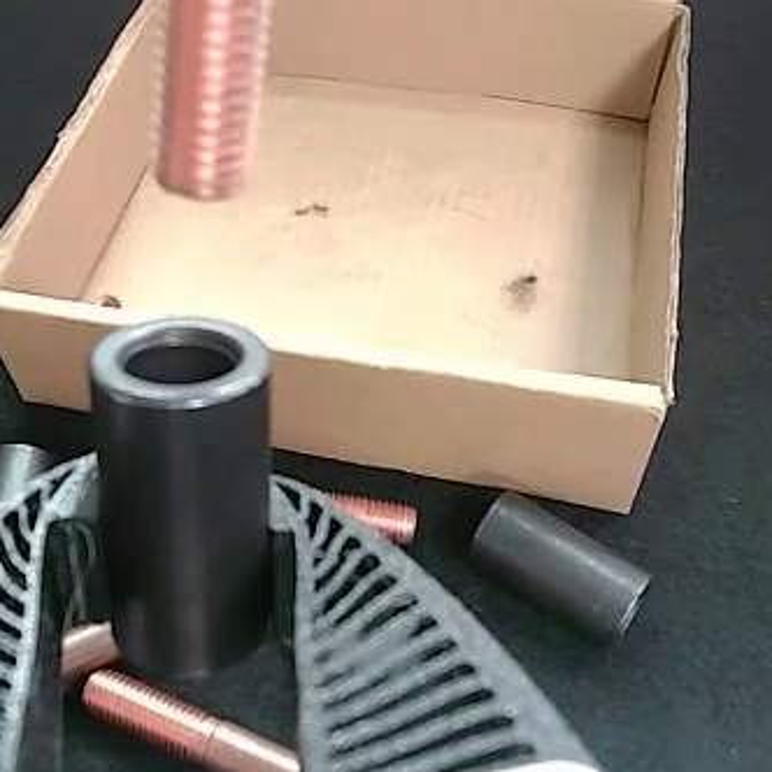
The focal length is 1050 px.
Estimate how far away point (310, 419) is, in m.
0.281
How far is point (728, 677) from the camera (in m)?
0.235
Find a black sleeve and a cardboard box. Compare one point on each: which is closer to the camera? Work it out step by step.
Black sleeve: pixel (180, 438), depth ≈ 11.2 cm
Cardboard box: pixel (408, 405), depth ≈ 26.8 cm
Depths: 11.2 < 26.8
Closer to the camera: black sleeve
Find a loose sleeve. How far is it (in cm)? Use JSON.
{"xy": [563, 568], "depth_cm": 24.1}
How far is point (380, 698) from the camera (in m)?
0.092
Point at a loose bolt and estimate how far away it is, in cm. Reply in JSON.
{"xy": [187, 733], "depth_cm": 22.6}
